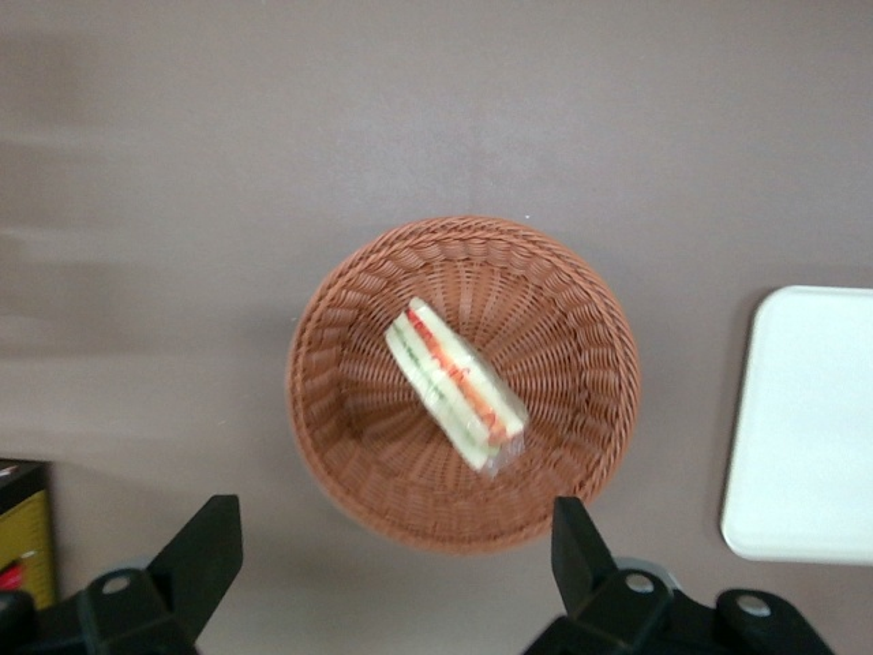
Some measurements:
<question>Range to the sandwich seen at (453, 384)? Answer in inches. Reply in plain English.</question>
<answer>The distance between the lens and the sandwich seen at (453, 384) is 15.6 inches.</answer>
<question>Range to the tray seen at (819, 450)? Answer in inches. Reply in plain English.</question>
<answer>The distance between the lens and the tray seen at (819, 450) is 19.7 inches.</answer>
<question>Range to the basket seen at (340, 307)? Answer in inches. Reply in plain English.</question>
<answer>The distance between the lens and the basket seen at (340, 307) is 17.5 inches.</answer>
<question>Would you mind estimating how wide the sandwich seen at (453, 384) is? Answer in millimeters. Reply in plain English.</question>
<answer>In reality, the sandwich seen at (453, 384) is 55 millimeters wide.</answer>
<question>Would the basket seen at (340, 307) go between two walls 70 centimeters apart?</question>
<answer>yes</answer>
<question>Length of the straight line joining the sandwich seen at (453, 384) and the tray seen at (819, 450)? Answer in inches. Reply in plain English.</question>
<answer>A string stretched from the sandwich seen at (453, 384) to the tray seen at (819, 450) would measure 14.7 inches.</answer>
